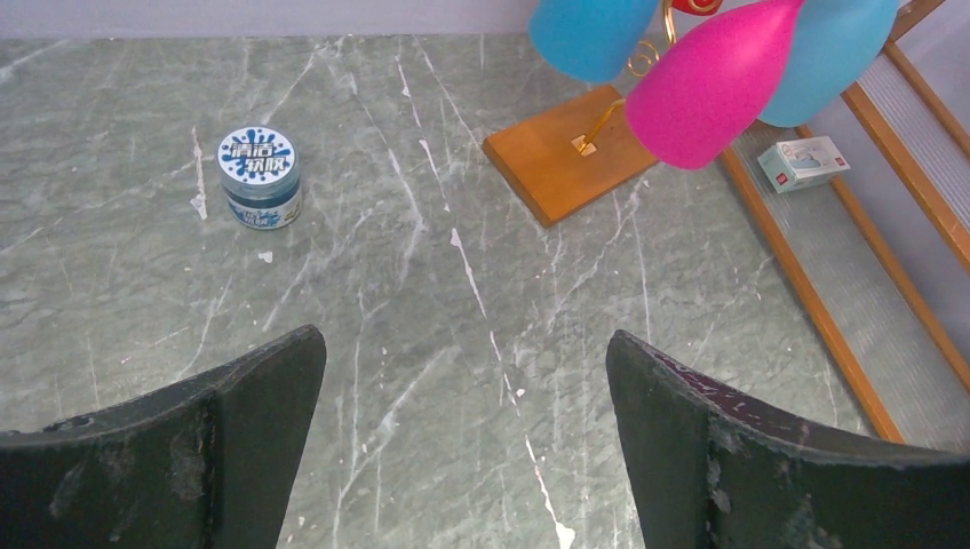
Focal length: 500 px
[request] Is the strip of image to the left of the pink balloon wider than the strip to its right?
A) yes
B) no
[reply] A)
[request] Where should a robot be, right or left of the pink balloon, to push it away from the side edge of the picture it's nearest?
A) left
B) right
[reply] B)
